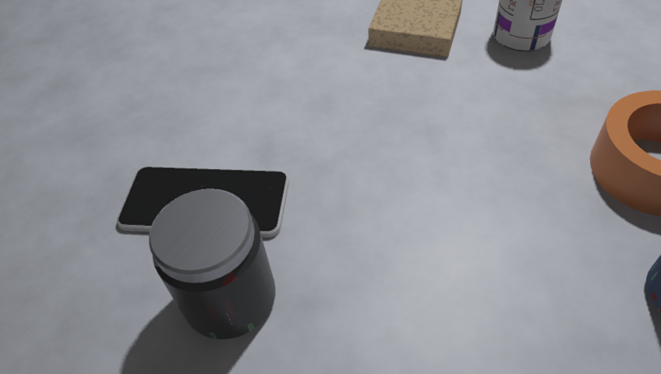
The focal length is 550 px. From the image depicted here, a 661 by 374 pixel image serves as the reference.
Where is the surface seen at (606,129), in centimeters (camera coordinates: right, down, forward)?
(24.4, -5.1, 48.3)

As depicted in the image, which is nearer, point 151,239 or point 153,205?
point 151,239

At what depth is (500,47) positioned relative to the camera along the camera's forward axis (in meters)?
0.638

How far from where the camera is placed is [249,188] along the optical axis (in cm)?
51.8

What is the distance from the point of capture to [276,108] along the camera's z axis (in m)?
0.597

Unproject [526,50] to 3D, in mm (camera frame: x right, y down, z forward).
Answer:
(224, -156, 625)

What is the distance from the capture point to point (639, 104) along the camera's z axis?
0.499 metres

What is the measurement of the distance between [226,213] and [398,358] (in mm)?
170

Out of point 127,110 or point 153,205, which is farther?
point 127,110

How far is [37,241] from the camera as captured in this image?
1.655 feet

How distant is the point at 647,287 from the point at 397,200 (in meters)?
0.212

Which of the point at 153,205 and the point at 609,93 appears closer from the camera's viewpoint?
the point at 153,205

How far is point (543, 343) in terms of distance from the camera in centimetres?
41.4

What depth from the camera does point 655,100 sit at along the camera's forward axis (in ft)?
1.642

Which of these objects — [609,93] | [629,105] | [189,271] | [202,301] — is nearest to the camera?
[189,271]

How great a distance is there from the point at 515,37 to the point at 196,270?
1.488 feet

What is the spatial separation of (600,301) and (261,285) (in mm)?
267

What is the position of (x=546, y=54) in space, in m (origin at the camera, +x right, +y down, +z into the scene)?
(0.247, -0.151, 0.625)

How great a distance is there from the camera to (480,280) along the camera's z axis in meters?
0.451

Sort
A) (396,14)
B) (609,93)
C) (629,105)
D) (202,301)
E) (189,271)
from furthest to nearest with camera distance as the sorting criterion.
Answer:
(396,14) > (609,93) > (629,105) > (202,301) > (189,271)

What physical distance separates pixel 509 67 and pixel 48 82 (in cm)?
53.8

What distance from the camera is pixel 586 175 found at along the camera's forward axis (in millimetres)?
512

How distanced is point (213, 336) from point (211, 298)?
0.064 m
